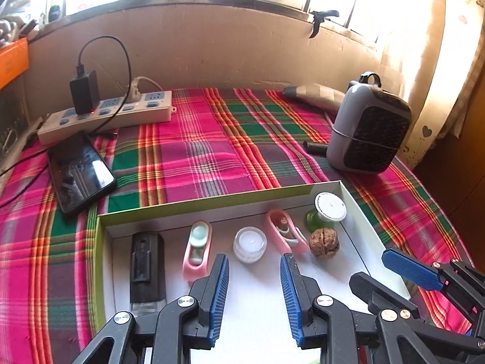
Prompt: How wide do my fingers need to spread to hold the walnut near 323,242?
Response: 2.7 cm

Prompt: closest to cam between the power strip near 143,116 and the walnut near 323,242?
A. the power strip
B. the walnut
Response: B

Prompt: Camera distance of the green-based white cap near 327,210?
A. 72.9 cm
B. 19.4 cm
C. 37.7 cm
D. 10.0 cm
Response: B

